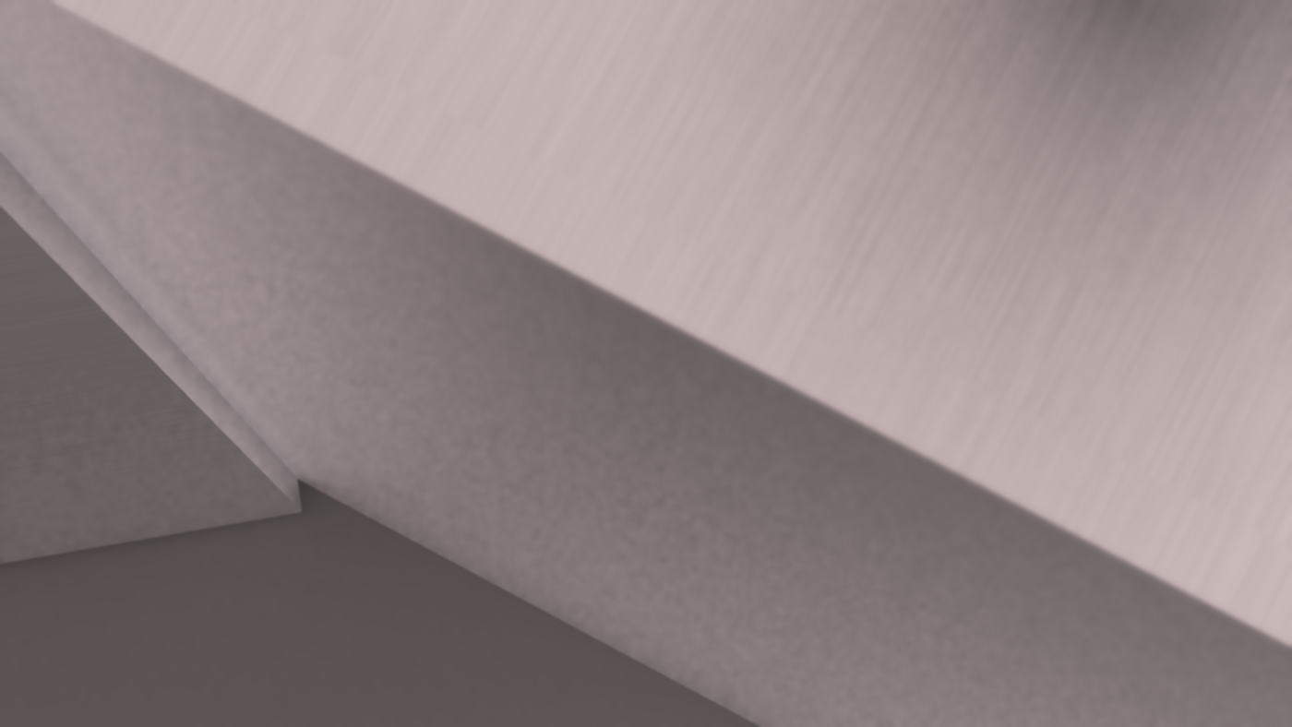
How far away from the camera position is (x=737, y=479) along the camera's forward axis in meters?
0.301

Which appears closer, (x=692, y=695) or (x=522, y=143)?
(x=522, y=143)

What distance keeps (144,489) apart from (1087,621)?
36.6 centimetres

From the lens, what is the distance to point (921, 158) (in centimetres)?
23.9

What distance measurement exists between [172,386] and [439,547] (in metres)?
0.165

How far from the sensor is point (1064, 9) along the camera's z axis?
24.2cm

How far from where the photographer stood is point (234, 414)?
567mm

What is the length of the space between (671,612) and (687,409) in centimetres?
22.5

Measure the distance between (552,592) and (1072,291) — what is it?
371 millimetres

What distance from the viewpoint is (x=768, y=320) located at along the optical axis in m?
0.236

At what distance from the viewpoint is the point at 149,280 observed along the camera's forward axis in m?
0.419

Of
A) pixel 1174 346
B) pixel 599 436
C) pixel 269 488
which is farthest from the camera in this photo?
pixel 269 488

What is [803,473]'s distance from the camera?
274 millimetres

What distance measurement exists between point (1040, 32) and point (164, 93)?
90 millimetres

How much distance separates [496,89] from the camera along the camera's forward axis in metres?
0.241

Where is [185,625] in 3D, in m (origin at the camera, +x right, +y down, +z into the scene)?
(-0.124, 0.071, 0.665)

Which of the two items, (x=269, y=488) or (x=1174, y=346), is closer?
(x=1174, y=346)

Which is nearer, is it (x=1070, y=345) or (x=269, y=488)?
(x=1070, y=345)

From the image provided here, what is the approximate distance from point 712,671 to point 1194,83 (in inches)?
13.74

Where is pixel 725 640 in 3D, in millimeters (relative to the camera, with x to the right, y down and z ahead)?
(16, 55, 492)

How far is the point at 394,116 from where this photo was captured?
24.0 centimetres

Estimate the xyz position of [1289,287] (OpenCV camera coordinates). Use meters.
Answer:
(0.062, -0.007, 0.237)

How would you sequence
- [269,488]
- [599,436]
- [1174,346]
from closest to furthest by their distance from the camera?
[1174,346] → [599,436] → [269,488]
